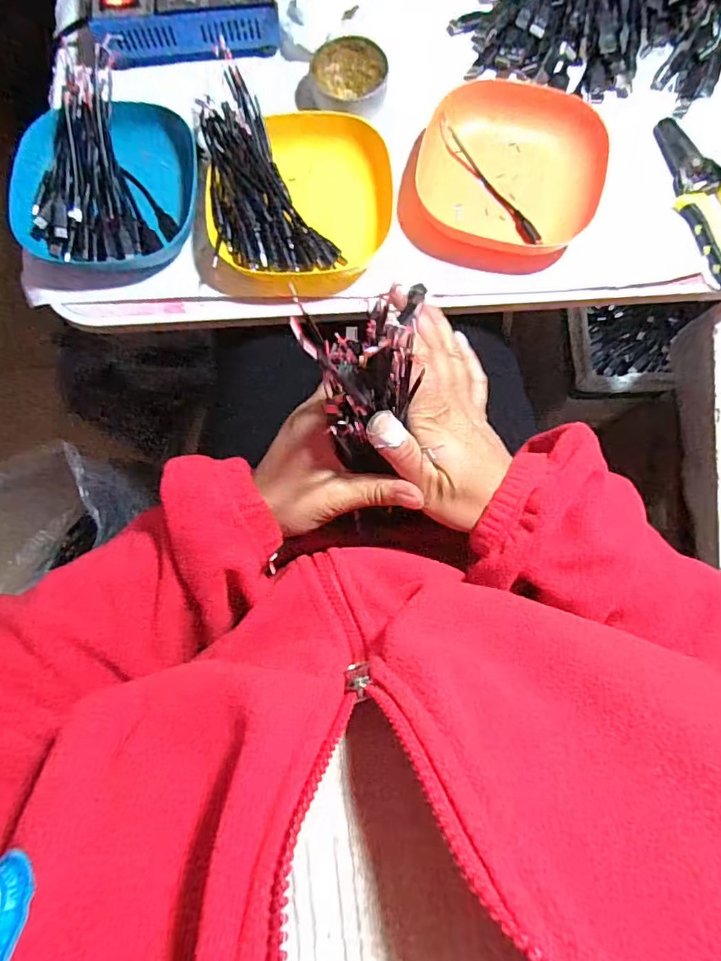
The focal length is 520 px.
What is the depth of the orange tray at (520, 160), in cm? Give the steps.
Edges: (414, 167), (608, 166)
Actual size ≈ 15.3 cm
Size in the image = √((608 - 414)² + (167 - 166)²) = 194 px
Depth = focal length · actual size / size in the image = 520 · 15.3 / 194 = 41.0 cm
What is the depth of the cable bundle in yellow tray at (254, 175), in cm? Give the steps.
Edges: (220, 39), (344, 264)
Actual size ≈ 19.8 cm
Size in the image = √((344 - 220)² + (264 - 39)²) = 257 px
Depth = focal length · actual size / size in the image = 520 · 19.8 / 257 = 40.1 cm
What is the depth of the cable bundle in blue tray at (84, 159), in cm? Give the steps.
Edges: (65, 46), (147, 255)
Actual size ≈ 17.6 cm
Size in the image = √((147 - 65)² + (255 - 46)²) = 225 px
Depth = focal length · actual size / size in the image = 520 · 17.6 / 225 = 40.7 cm
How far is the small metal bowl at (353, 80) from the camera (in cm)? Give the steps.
Edges: (308, 76), (388, 76)
Actual size ≈ 6.6 cm
Size in the image = 388 - 308 = 80 px
Depth = focal length · actual size / size in the image = 520 · 6.6 / 80 = 42.9 cm
